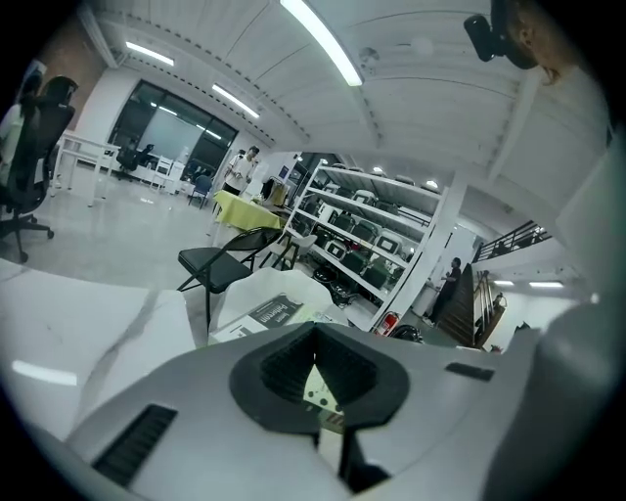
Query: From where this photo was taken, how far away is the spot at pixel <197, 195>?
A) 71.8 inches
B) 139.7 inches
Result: B
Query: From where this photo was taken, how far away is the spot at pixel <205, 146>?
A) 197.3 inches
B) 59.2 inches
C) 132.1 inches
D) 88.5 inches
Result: C
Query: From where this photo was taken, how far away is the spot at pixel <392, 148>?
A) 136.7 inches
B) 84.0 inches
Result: B
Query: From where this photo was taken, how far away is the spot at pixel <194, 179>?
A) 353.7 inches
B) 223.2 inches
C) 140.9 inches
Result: C
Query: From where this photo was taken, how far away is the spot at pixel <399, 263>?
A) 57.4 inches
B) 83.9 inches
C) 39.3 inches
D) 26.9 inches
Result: A
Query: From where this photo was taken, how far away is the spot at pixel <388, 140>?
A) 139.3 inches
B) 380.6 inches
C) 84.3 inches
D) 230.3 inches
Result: C
